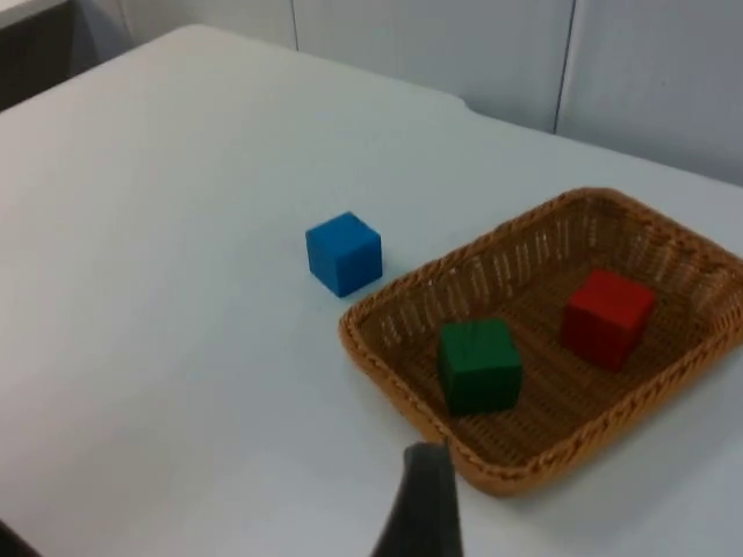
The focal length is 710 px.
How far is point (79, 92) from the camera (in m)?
0.96
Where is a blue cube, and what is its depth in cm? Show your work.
Location: (344, 248)
Edges: (328, 220), (362, 287)
Span in pixels = √((362 − 328)² + (287 − 220)²) = 75 px
Real span ≈ 6.7 cm
Distance = focal length × real span ÷ span in pixels = 710 × 6.7 ÷ 75 = 63.4 cm
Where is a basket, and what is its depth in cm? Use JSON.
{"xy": [517, 275], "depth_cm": 61.0}
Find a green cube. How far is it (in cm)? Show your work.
Location: (481, 370)
Edges: (474, 322), (485, 410)
Span in pixels = √((485 − 474)² + (410 − 322)²) = 89 px
Real span ≈ 6.5 cm
Distance = focal length × real span ÷ span in pixels = 710 × 6.5 ÷ 89 = 51.9 cm
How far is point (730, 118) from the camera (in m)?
0.73
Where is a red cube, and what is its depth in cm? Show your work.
Location: (607, 312)
Edges: (587, 360), (622, 277)
Span in pixels = √((622 − 587)² + (360 − 277)²) = 90 px
Real span ≈ 6.9 cm
Distance = focal length × real span ÷ span in pixels = 710 × 6.9 ÷ 90 = 54.4 cm
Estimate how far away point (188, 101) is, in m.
0.93
